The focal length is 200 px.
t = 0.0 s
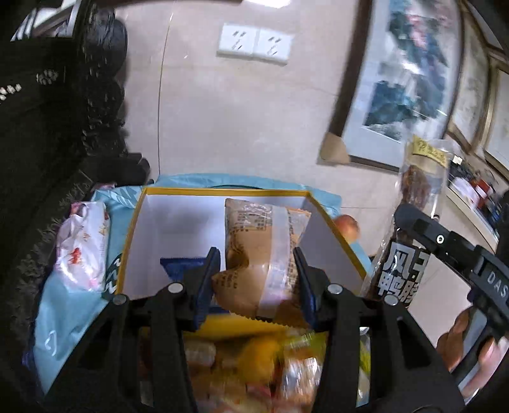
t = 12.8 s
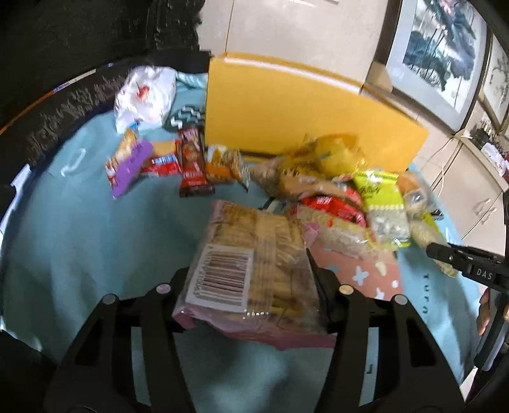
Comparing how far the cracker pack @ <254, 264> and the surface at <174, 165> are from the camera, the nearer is the cracker pack @ <254, 264>.
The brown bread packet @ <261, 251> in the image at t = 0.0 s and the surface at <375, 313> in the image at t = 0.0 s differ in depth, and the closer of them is the surface at <375, 313> in the image at t = 0.0 s.
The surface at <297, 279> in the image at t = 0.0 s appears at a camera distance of 93 mm.
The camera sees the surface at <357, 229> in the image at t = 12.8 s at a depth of 163 mm.
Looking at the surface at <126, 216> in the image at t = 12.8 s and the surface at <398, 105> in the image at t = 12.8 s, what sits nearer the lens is the surface at <126, 216> in the image at t = 12.8 s.
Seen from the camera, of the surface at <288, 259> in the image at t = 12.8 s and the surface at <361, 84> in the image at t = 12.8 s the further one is the surface at <361, 84> in the image at t = 12.8 s.
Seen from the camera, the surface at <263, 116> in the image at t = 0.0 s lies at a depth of 476 mm.
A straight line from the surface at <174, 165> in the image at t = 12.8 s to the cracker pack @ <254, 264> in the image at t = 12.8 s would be 164 mm long.
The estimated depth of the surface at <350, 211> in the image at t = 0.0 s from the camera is 775 mm.
